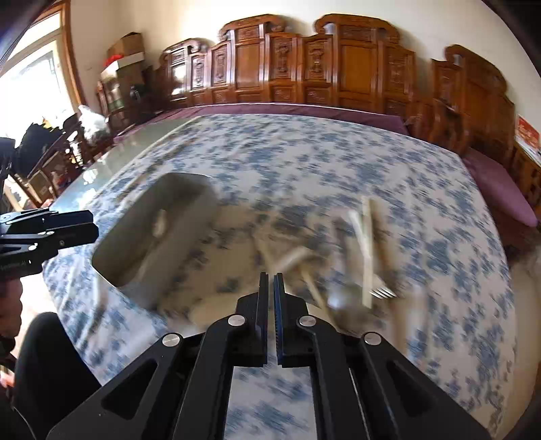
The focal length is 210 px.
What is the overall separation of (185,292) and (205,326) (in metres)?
0.05

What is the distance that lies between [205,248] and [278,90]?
1266 millimetres

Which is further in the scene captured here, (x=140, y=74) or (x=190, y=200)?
(x=140, y=74)

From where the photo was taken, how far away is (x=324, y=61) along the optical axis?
91.0 centimetres

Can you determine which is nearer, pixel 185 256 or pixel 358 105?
pixel 185 256

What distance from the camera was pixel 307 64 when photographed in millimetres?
965

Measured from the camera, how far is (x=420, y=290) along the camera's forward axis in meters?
0.20

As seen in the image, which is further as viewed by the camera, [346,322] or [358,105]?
[358,105]

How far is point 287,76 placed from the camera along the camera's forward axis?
41.64 inches

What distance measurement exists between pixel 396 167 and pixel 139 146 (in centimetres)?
82.2

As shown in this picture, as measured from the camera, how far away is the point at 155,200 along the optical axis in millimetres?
326

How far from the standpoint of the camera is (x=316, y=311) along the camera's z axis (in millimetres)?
193

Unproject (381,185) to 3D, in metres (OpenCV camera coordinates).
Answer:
(0.208, -0.080, 0.341)

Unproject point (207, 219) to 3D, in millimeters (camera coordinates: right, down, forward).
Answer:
(-92, -14, 298)

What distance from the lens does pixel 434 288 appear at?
19.8 cm

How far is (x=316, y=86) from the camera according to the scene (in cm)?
102.7

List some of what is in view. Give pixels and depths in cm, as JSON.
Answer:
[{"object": "metal fork", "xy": [382, 292], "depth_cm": 20.7}]

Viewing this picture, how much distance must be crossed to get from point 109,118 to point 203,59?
929 mm
